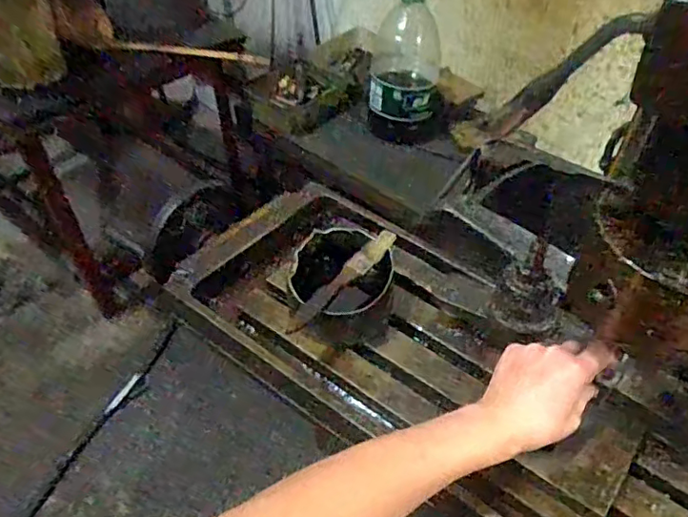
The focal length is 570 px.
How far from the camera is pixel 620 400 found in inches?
18.24

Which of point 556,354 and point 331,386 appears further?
point 331,386

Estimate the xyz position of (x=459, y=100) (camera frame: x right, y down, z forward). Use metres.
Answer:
(0.319, -0.421, 1.586)

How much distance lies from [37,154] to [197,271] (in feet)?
1.011

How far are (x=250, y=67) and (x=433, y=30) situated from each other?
0.458 metres

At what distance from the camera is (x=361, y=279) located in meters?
0.550

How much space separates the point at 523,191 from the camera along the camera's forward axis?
0.716 metres

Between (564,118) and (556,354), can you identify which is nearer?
(556,354)

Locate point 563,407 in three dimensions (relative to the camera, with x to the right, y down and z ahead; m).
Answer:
(0.169, 0.115, 0.417)

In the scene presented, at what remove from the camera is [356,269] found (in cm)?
54.5

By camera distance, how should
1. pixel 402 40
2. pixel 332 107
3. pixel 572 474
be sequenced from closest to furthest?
pixel 572 474, pixel 402 40, pixel 332 107

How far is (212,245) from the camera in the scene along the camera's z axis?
0.665 m

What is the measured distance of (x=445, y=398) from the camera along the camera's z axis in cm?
51.9

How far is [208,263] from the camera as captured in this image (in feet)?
2.136

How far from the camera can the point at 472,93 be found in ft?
5.273

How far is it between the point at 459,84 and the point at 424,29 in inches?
8.02

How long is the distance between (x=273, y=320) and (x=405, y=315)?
0.137 m

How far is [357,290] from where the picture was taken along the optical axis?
54.9 cm

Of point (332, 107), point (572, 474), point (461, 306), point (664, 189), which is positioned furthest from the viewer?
point (332, 107)

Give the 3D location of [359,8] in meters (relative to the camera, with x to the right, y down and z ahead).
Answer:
(0.061, -0.838, 2.045)

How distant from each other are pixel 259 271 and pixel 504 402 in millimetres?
346

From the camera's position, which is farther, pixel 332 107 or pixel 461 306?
pixel 332 107
